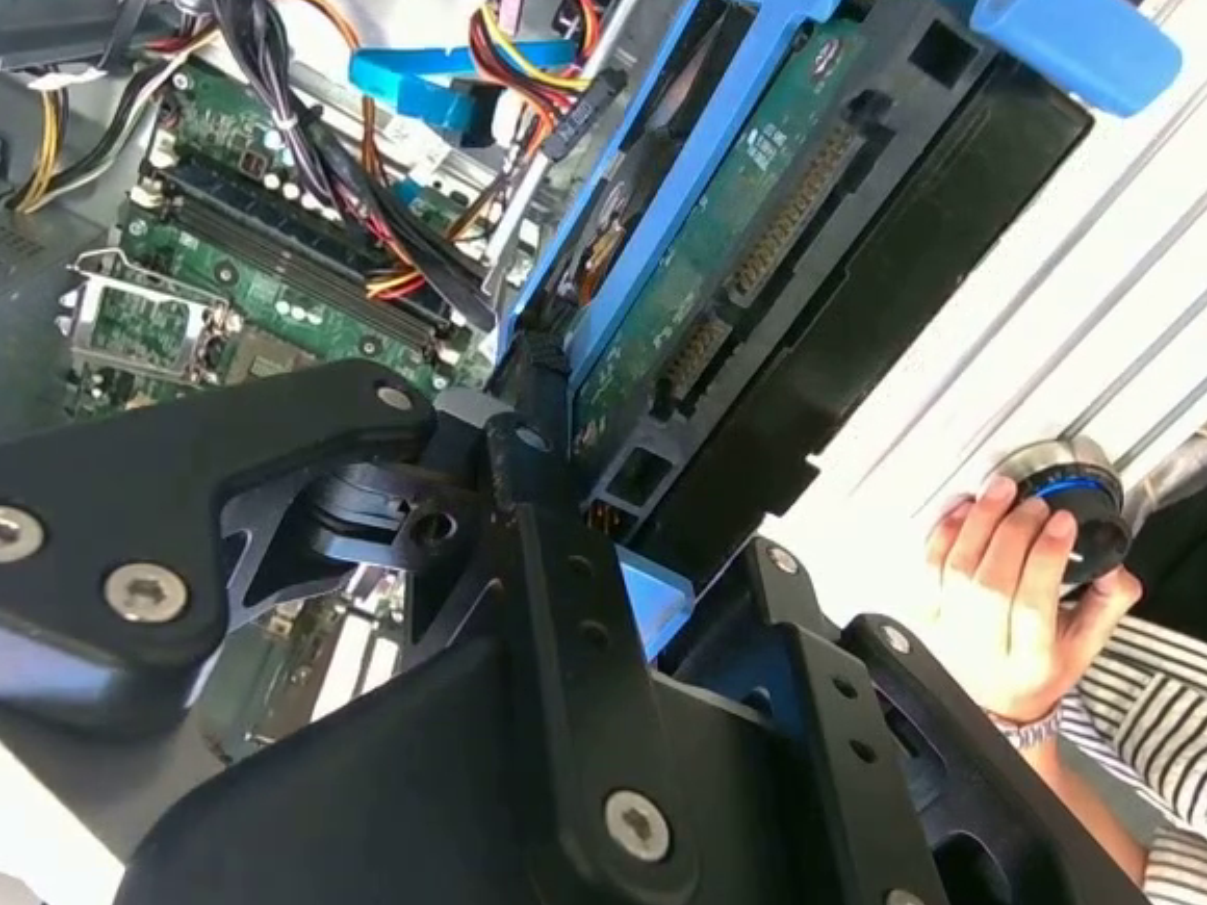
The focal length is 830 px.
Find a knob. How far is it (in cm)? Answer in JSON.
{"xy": [1068, 473], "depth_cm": 43.1}
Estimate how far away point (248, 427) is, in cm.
9.0
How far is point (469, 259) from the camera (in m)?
0.321
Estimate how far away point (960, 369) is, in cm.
42.7
